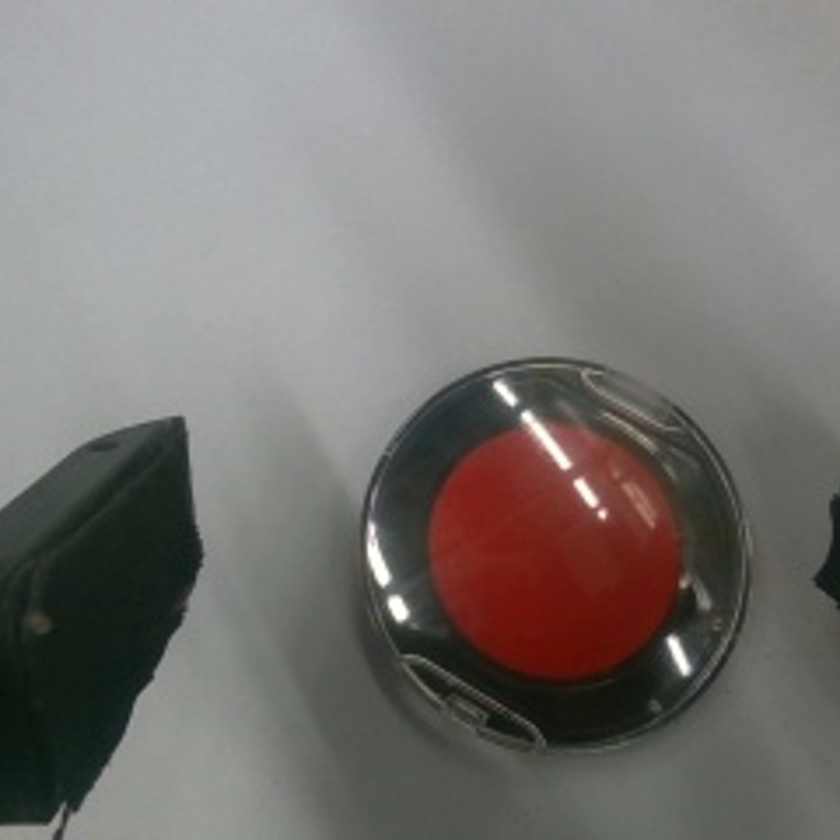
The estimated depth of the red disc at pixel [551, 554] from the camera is 0.120 meters.
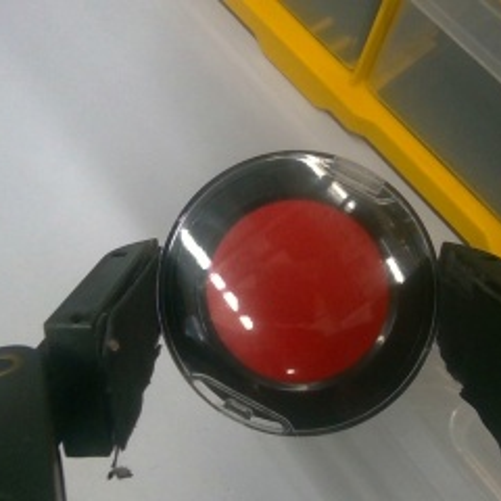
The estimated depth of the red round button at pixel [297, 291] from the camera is 0.083 meters.
